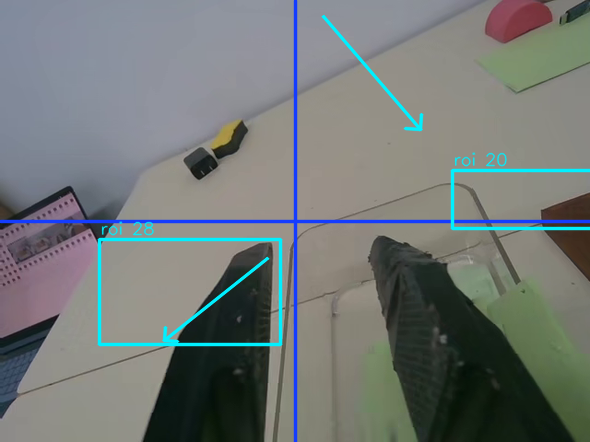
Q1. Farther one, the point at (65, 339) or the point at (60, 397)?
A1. The point at (65, 339).

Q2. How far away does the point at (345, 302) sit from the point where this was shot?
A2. About 11 inches.

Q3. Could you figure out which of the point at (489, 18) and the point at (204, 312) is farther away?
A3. The point at (489, 18).

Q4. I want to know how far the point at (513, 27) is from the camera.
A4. About 18 inches.

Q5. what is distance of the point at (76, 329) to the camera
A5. About 18 inches.

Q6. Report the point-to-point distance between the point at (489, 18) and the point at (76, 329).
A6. About 26 inches.

